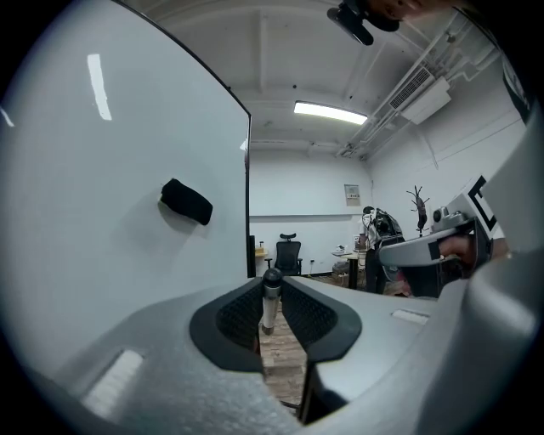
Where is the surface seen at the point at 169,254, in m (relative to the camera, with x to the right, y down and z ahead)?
(-0.203, 0.078, 0.211)

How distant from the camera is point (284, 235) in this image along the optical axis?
9.000ft

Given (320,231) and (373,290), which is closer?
(373,290)

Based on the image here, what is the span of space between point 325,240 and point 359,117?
8.312ft

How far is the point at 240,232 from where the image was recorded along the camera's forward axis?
437 millimetres

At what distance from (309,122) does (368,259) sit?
2689 millimetres

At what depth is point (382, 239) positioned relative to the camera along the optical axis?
3.533 feet

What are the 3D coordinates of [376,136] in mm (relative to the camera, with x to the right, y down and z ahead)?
(2557, -1916, 2283)

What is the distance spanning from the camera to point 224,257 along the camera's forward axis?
35.7 centimetres

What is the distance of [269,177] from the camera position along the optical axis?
9.521ft

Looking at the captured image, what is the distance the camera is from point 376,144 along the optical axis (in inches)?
95.89

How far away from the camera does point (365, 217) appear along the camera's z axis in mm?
1348

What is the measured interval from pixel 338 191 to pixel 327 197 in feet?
1.15

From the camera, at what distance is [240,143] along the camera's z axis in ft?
1.54

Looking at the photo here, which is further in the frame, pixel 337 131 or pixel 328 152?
pixel 328 152

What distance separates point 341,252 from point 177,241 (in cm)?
230.0

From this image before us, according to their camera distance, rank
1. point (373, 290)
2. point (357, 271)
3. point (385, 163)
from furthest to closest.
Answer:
1. point (385, 163)
2. point (357, 271)
3. point (373, 290)
